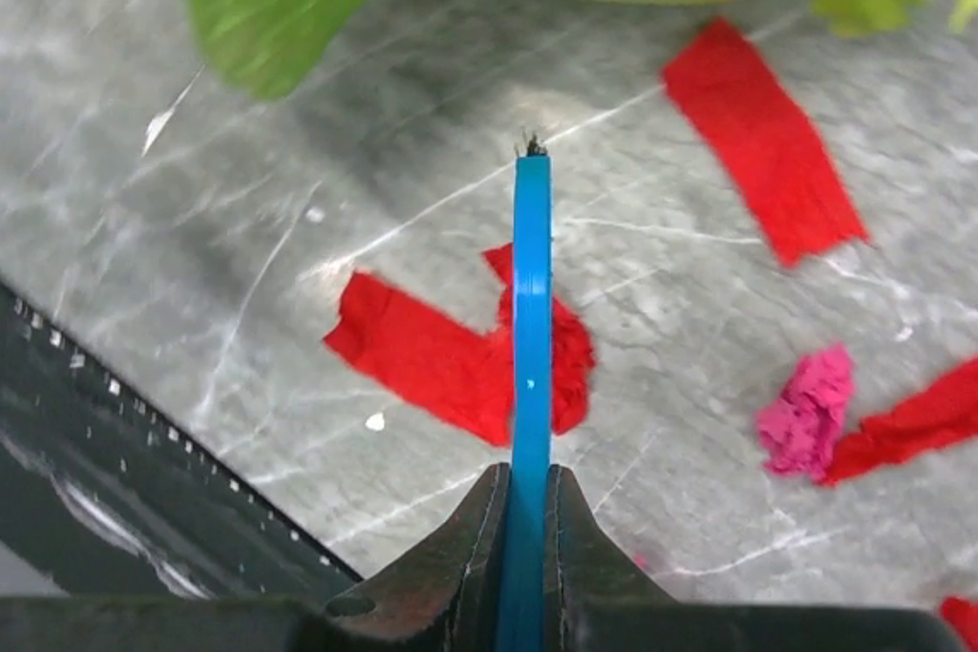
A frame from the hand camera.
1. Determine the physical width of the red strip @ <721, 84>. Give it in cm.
4.1 centimeters
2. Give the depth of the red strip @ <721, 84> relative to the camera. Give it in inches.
11.9 inches
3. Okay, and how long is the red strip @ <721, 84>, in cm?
11.2 centimeters
